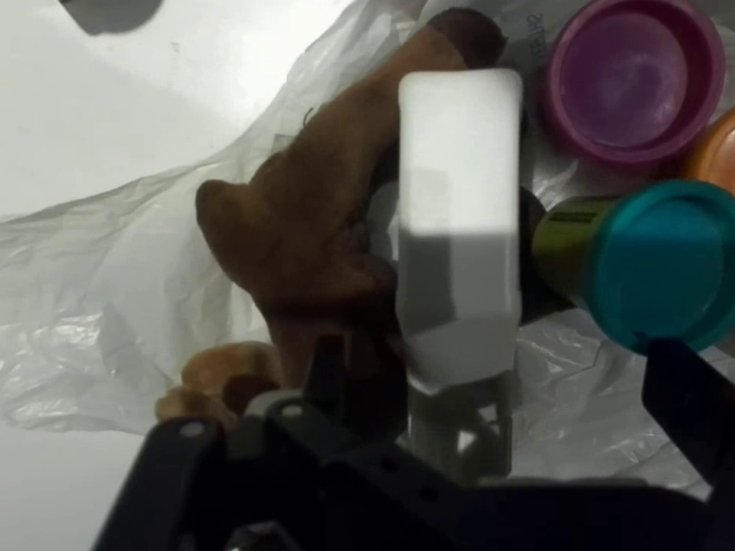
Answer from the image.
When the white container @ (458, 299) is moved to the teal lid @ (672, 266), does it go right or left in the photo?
right
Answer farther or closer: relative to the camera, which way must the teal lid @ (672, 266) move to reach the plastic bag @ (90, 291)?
farther
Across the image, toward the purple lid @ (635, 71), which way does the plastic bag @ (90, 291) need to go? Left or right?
right
